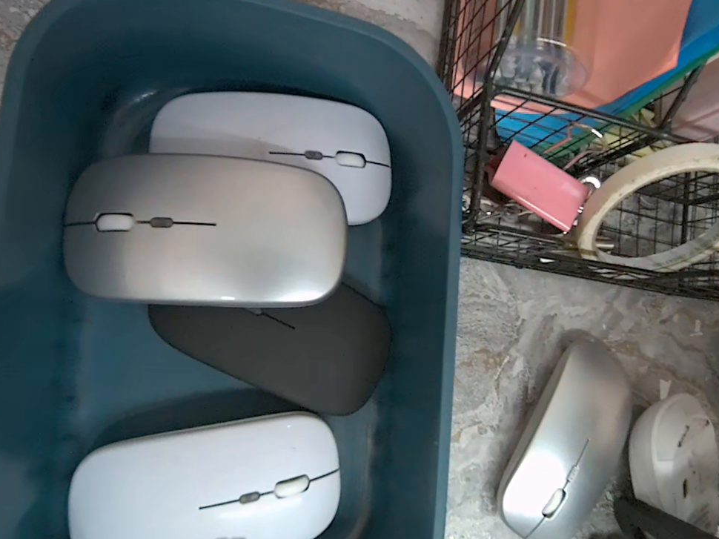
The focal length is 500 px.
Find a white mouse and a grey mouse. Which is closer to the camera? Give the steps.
White mouse: at (164, 494), depth ≈ 20.6 cm
Grey mouse: at (565, 460), depth ≈ 26.8 cm
Depths: 20.6 < 26.8
Closer to the camera: white mouse
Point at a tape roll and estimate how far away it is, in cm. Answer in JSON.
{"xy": [688, 157], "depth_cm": 23.2}
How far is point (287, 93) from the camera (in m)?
0.247
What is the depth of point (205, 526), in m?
0.209
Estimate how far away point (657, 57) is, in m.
0.221
